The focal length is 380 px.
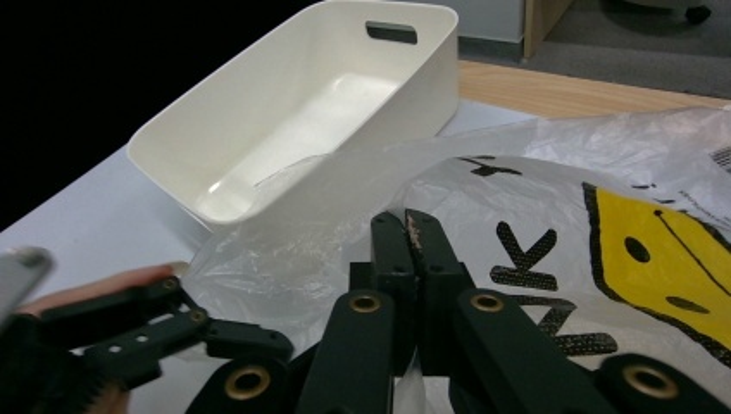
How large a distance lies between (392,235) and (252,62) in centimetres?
36.5

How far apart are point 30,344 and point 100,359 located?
0.026 metres

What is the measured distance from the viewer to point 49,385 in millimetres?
138

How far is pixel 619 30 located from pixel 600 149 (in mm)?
1469

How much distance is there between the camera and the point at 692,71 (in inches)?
45.47

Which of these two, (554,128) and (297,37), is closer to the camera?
(554,128)

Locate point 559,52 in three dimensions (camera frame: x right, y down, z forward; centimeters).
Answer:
(72.4, -57.4, 138.5)

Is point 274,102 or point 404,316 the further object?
point 274,102

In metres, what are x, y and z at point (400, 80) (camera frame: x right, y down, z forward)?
(0.041, -0.144, 0.427)

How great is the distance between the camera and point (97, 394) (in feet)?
0.483

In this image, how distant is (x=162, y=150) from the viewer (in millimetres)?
351

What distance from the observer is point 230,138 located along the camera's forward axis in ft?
1.328

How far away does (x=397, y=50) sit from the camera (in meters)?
0.402

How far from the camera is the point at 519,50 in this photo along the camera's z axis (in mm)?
1397

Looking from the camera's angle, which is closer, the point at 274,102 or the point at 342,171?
the point at 342,171

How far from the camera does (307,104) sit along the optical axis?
45.9 centimetres

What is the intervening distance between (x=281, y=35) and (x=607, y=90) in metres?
0.344

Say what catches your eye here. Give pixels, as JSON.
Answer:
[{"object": "clear plastic bag", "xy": [552, 214]}]
